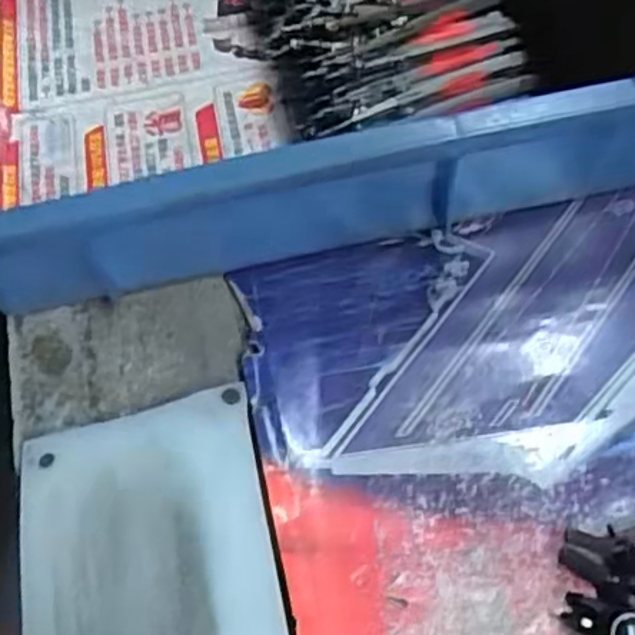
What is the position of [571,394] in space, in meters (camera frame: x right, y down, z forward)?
(0.105, 0.031, 0.328)

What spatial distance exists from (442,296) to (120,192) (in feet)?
0.480

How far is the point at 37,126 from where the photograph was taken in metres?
0.423

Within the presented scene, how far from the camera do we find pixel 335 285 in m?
0.361

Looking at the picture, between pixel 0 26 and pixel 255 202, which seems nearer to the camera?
pixel 255 202

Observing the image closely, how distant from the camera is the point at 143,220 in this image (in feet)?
0.990

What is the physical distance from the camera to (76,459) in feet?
1.060

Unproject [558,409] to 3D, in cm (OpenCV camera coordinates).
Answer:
(9.9, 3.8, 32.5)

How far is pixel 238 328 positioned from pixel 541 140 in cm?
15.1

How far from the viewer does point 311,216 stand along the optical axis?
0.343 meters

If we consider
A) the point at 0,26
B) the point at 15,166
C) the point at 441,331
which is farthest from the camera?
the point at 0,26

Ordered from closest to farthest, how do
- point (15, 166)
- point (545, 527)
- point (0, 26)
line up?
point (545, 527), point (15, 166), point (0, 26)

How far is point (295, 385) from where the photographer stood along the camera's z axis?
0.337 m

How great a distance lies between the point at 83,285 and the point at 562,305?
8.11 inches

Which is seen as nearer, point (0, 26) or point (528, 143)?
point (528, 143)

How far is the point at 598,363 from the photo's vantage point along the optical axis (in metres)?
0.334

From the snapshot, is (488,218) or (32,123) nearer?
(488,218)

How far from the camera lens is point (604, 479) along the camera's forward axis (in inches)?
12.21

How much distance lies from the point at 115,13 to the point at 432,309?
265 mm

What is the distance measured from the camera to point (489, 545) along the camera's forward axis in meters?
0.300

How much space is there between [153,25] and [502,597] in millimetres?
354

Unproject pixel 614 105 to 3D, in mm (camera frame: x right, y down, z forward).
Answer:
(114, -81, 303)

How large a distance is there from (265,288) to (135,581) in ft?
0.445
